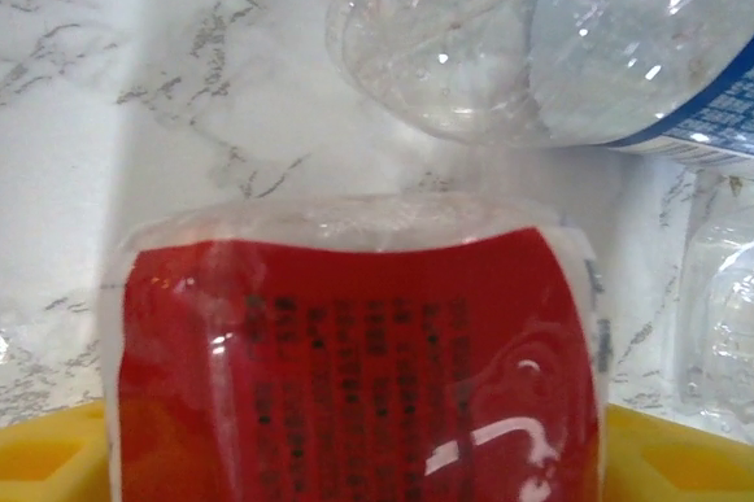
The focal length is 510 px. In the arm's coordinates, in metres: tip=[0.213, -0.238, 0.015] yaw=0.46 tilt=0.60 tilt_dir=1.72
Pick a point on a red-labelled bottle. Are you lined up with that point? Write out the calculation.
Red-labelled bottle: at (353, 401)
Where the gripper would land if lowered straight down: (356, 414)
Error right in the picture ≈ -0.008 m
Error up in the picture ≈ 0.012 m
Picture right, in the arm's axes = (cos(yaw), sin(yaw)) = (cos(0.46), sin(0.46)) = (0.896, 0.444)
Picture up, in the arm's axes = (-sin(yaw), cos(yaw)) = (-0.444, 0.896)
Move = error right * picture right + error up * picture up = -0.008 * (0.896, 0.444) + 0.012 * (-0.444, 0.896) = (-0.012, 0.007) m
New position = tip + move = (0.213, -0.238) + (-0.012, 0.007) = (0.201, -0.231) m
Length of the move = sqrt((-0.012)^2 + 0.007^2) = 0.014 m
Lined up (within 0.02 m)? 0.014 < 0.02, so yes
